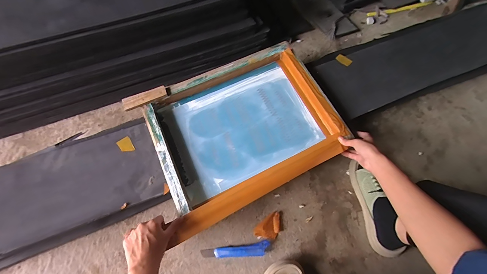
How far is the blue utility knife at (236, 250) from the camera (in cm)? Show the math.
Edge pixels: (202, 256), (270, 245)
True size across the view ≈ 16.7 cm
Size in the image = √((270 − 202)² + (256 − 245)²) = 69 px
Focal length ≈ 230 px
Depth = focal length × true size / size in the image = 230 × 16.7 / 69 = 55.7 cm
